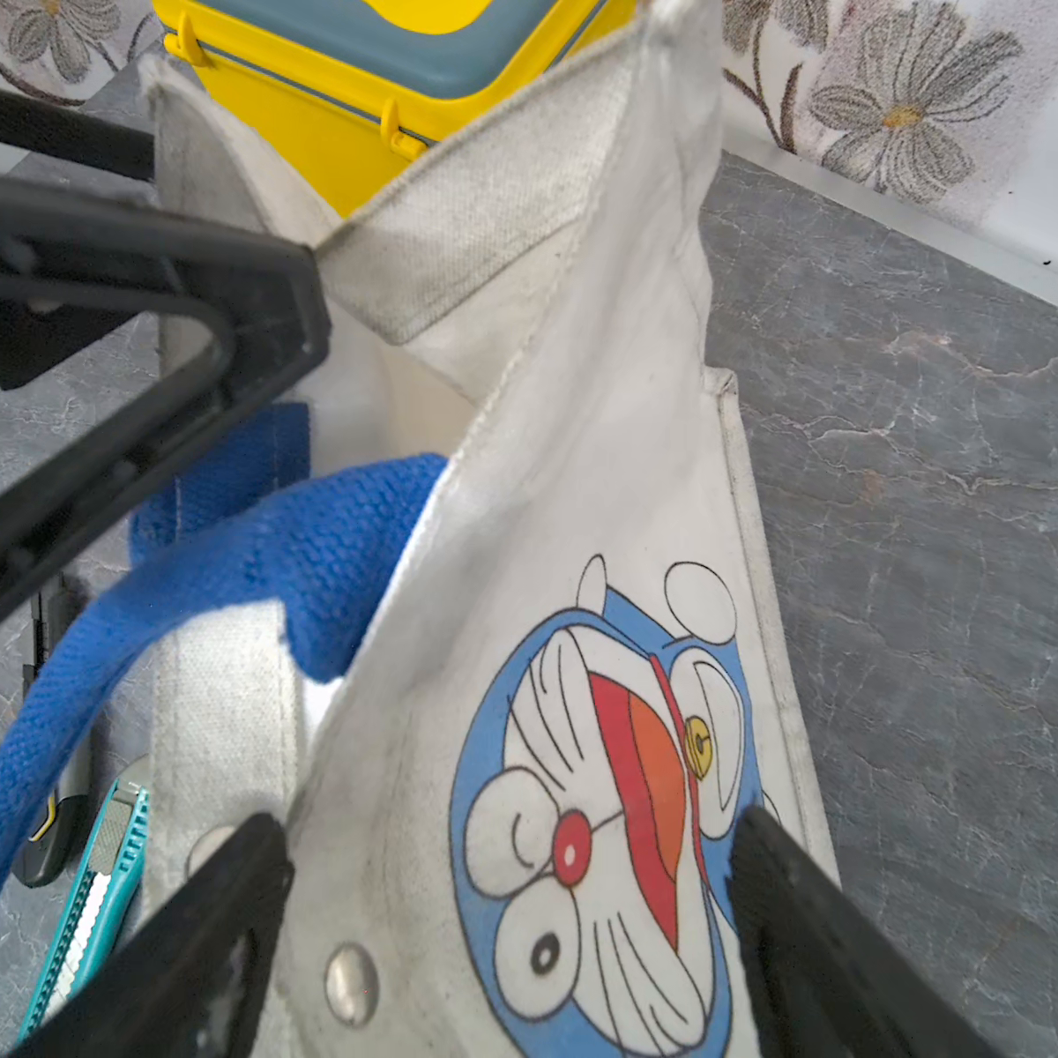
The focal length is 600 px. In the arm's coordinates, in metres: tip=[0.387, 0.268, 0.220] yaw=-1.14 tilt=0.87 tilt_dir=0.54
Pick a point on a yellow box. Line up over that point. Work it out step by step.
Yellow box: pixel (355, 82)
Where the gripper would land: (554, 806)
Error right in the image ≈ -0.067 m
Error up in the image ≈ 0.262 m
Image right, in the arm's axes = (cos(yaw), sin(yaw)) = (cos(-1.14), sin(-1.14)) = (0.418, -0.909)
Image up, in the arm's axes = (-sin(yaw), cos(yaw)) = (0.909, 0.418)
Move = error right × image right + error up × image up = -0.067 × (0.418, -0.909) + 0.262 × (0.909, 0.418) = (0.210, 0.170) m
Target = tip + move = (0.387, 0.268) + (0.210, 0.170) = (0.597, 0.438) m
Distance to move = √(0.210² + 0.170²) = 0.270 m
Lined up to begin with (within 0.02 m)? 0.270 ≥ 0.02, so no
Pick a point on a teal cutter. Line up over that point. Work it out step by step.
Teal cutter: pixel (108, 875)
Where the gripper would land: (554, 806)
Error right in the image ≈ -0.219 m
Error up in the image ≈ -0.030 m
Image right, in the arm's axes = (cos(yaw), sin(yaw)) = (cos(-1.14), sin(-1.14)) = (0.418, -0.909)
Image up, in the arm's axes = (-sin(yaw), cos(yaw)) = (0.909, 0.418)
Move = error right × image right + error up × image up = -0.219 × (0.418, -0.909) + (-0.030) × (0.909, 0.418) = (-0.119, 0.187) m
Target = tip + move = (0.387, 0.268) + (-0.119, 0.187) = (0.268, 0.455) m
Distance to move = √((-0.119)² + 0.187²) = 0.222 m
Lined up to begin with (within 0.02 m)? 0.222 ≥ 0.02, so no
